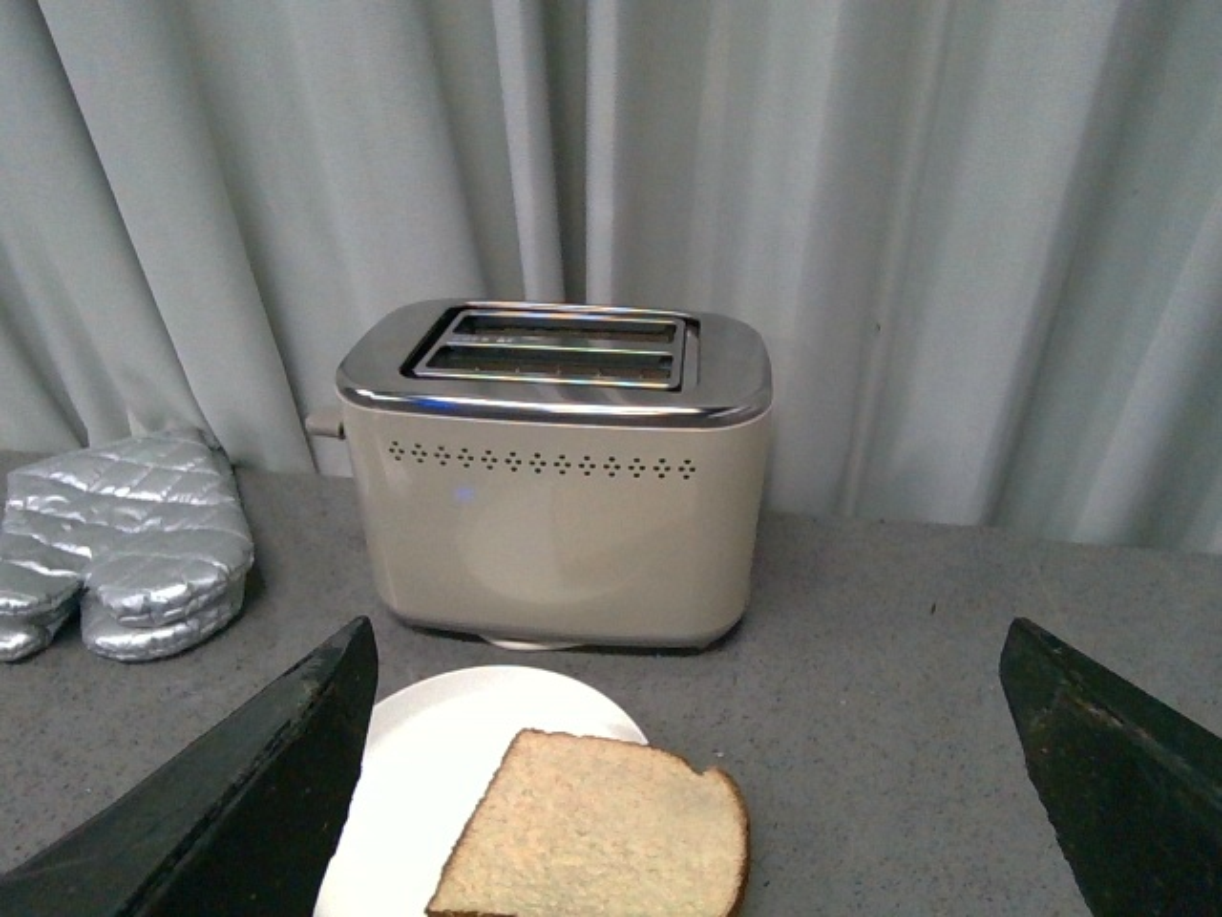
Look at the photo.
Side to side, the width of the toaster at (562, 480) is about 23.6cm.
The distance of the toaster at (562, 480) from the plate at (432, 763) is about 17.3cm.
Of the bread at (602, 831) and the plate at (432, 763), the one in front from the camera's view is the bread.
